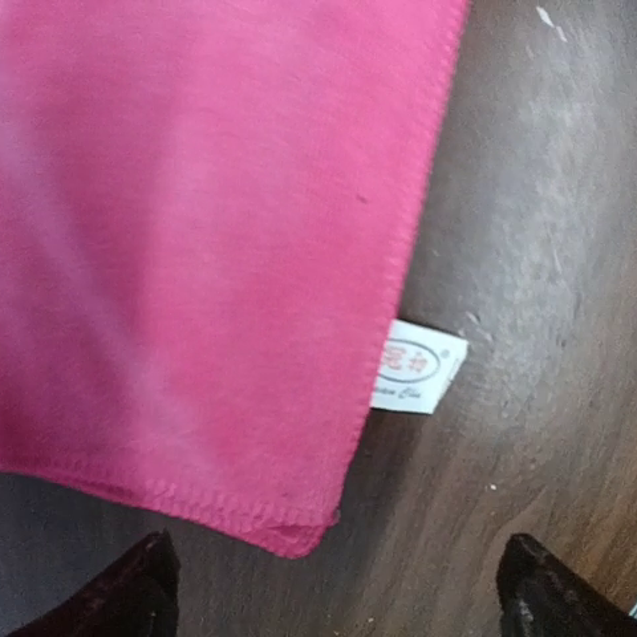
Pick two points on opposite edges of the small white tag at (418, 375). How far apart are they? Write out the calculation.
Actual span ≈ 2.5 cm
Endpoints: (408, 412), (432, 329)
Apparent span = √((432 - 408)² + (412 - 329)²) = 86 px
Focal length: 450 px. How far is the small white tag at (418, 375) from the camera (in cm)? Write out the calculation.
Depth = focal length · actual span / apparent span = 450 · 2.5 / 86 = 13.1 cm
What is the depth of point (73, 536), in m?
0.15
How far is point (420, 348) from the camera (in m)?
0.12
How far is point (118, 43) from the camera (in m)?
0.09
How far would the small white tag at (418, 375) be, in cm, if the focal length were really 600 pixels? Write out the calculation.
Depth = focal length · actual span / apparent span = 600 · 2.5 / 86 = 17.4 cm
